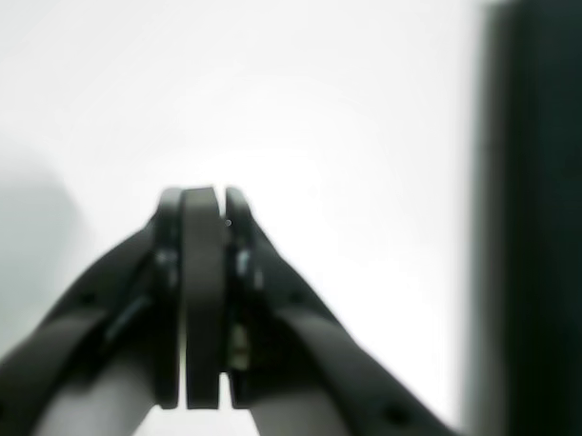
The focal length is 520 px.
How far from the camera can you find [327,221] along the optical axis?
0.585 feet

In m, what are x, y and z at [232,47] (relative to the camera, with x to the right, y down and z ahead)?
(-0.021, -0.059, 0.179)

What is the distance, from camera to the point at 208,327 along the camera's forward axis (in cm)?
9.3

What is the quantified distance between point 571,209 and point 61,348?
19.2 cm

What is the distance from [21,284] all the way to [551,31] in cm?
21.4

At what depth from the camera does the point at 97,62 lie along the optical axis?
0.164 meters

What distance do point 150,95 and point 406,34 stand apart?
9.7 centimetres

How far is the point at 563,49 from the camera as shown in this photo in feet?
0.720

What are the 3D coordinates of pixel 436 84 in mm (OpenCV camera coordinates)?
(51, -49, 201)

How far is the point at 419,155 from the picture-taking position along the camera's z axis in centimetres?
19.4

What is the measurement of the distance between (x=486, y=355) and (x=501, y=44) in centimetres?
11.6

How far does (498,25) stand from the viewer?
21.5cm

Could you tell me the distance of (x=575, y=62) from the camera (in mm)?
220

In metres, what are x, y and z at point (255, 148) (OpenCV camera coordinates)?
(-0.012, -0.023, 0.175)

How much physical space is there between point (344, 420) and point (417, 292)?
0.124 metres

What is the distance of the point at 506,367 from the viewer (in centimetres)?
18.7

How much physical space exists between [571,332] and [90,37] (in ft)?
0.633

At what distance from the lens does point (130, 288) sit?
0.084m
